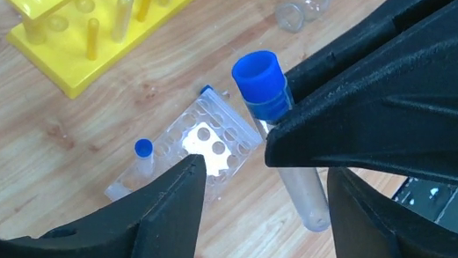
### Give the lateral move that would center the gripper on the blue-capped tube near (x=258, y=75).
0.1 cm to the left, approximately.

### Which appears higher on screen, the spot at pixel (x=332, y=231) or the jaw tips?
The jaw tips are higher in the 2D image.

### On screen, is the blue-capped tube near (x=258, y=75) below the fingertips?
No.

